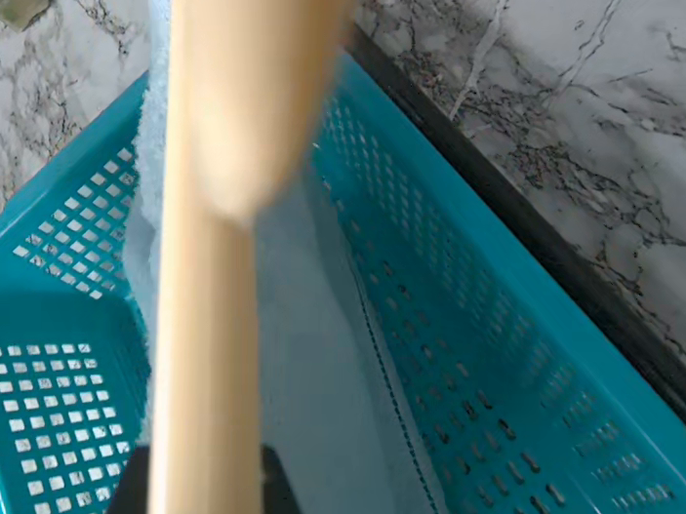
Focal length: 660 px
Prompt: The spot at pixel [655, 114] and the spot at pixel [74, 130]: how much farther off is the second one? A rough figure will do. Reply in plain English.
Response: Something like 4 inches.

Prompt: The spot at pixel [177, 476] and the spot at pixel [28, 322]: how much farther off is the second one? A rough figure will do. Reply in plain English.
Response: Something like 12 inches.

Prompt: Depth of the spot at pixel [565, 7] from the viewer? A rough figure will do. Reply in plain English.
Response: Maybe 16 inches.

Prompt: What is the Euclidean distance between the spot at pixel [565, 7] and the spot at pixel [177, 476]? A rough figure will do. Reply in plain English.
Response: Around 15 inches.

Prompt: Can you tell how far the spot at pixel [380, 286] is from the camera? A rough figure will do. Reply in plain English.
Response: That's 15 inches.

Prompt: If I drew a straight line from the spot at pixel [438, 129] to the spot at pixel [655, 114], how long would it be? A rough figure will do. Reply in plain English.
Response: Just about 4 inches.

Prompt: Estimate the real-world distance between the spot at pixel [28, 322] and the spot at pixel [74, 130]. A rough figure will do. Reply in plain English.
Response: Looks like 7 inches.

